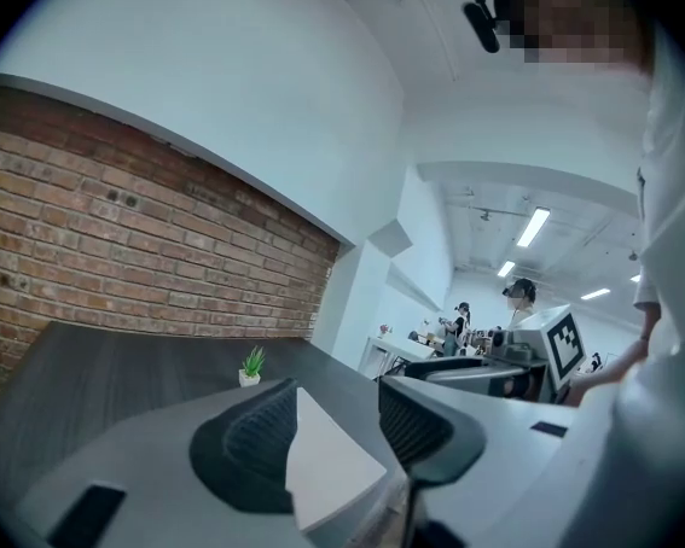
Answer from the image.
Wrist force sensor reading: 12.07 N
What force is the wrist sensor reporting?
The wrist sensor is reporting a force of 12.07 N.
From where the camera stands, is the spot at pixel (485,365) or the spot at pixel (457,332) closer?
spot at pixel (485,365)
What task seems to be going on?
Someone seems to be using a gripper to handle a flat white object at a dark table.
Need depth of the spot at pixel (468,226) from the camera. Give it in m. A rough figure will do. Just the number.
3.3
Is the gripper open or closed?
The gripper is at least partly open, with a gap between its two black fingers.
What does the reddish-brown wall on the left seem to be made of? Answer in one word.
Brick
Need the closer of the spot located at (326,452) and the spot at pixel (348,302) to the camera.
spot located at (326,452)
